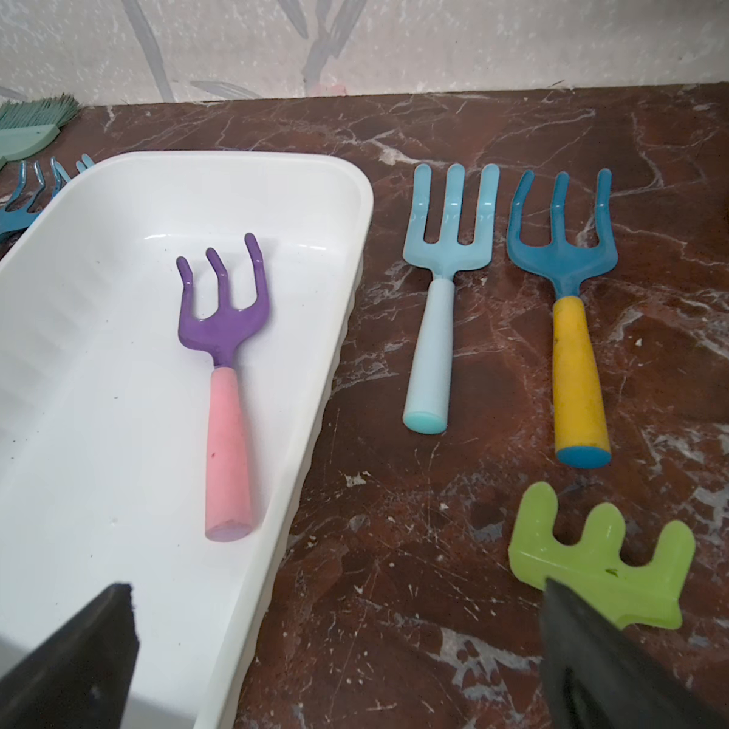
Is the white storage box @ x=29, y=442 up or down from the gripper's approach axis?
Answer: down
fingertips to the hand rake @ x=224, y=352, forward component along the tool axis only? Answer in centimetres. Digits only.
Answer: 20
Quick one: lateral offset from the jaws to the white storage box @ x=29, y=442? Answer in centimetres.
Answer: 22 left
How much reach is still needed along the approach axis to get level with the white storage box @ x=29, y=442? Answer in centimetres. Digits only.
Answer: 17
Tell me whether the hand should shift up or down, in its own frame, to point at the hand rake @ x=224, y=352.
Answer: down
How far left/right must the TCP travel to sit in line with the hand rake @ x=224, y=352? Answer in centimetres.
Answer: 8 left
